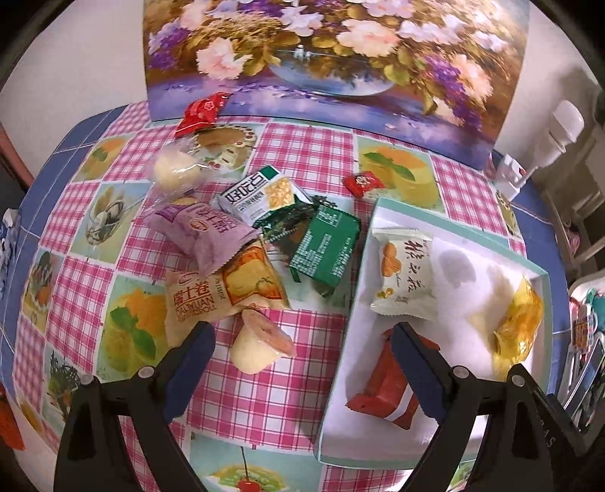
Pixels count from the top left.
What's the distance from my viewpoint to the spot at pixel (352, 149)? It's 277mm away.
Compute the depth of the spot at pixel (327, 335) in camera coordinates. 185mm, roughly.
Please compute the straight-line distance between the spot at pixel (431, 245) and the spot at pixel (327, 335). I'd say 145mm.
Let me know the depth of the spot at pixel (145, 194). 236mm from the camera.
